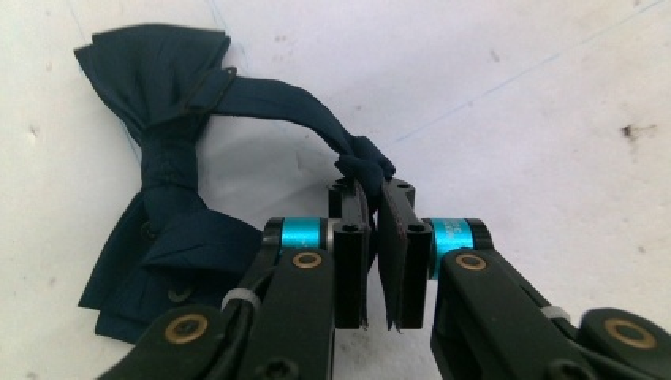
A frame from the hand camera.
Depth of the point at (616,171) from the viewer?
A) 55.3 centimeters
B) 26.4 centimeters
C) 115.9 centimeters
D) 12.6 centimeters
D) 12.6 centimeters
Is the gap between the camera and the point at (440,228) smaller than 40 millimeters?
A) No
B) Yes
A) No
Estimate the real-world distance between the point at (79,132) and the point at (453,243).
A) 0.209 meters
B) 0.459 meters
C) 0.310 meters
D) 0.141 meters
D) 0.141 meters
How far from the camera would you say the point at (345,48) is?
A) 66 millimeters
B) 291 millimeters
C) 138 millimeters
C) 138 millimeters
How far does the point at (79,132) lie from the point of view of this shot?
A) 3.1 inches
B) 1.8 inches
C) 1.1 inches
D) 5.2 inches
D) 5.2 inches
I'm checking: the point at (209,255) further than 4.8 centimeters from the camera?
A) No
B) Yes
B) Yes
